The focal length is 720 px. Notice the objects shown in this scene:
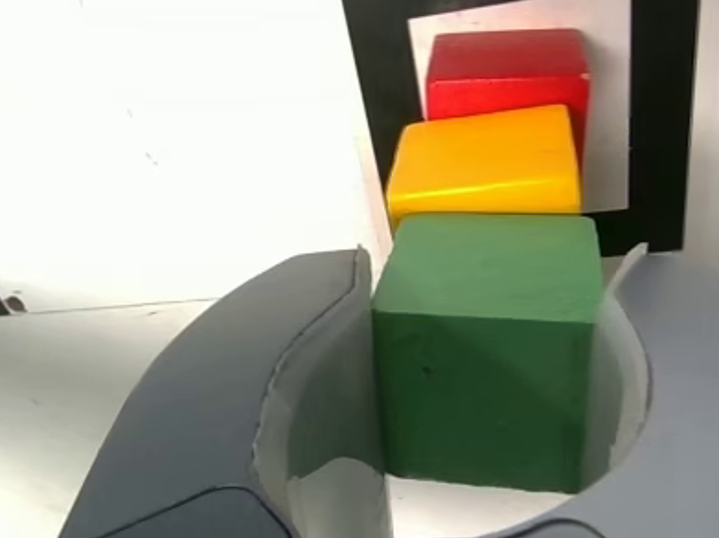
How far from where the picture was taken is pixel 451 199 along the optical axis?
15.2 cm

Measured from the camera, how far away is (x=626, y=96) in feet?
0.706

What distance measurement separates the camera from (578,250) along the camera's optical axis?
12.9 cm

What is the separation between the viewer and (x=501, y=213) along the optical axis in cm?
14.8

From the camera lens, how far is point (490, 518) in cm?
33.0

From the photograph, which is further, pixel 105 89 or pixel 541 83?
pixel 105 89

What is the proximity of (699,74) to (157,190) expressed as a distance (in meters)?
0.180

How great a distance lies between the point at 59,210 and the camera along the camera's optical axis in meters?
0.271

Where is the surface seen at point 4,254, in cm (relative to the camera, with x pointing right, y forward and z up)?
(-14.1, 28.7, 0.6)

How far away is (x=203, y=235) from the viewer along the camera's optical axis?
0.877 ft

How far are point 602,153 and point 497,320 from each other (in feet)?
0.436

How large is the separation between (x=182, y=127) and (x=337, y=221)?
0.198 feet

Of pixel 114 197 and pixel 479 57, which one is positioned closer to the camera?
pixel 479 57

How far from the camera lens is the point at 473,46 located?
0.203 meters

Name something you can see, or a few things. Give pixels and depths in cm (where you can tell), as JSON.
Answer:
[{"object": "green cube", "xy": [488, 351]}, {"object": "red cube", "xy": [510, 72], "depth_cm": 18.3}, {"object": "yellow cube", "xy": [488, 162], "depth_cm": 16.0}]

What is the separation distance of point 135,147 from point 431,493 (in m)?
0.198

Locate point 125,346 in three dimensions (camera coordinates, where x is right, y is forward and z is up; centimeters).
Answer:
(-9.9, 30.6, -3.3)

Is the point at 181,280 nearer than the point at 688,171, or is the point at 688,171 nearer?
the point at 688,171
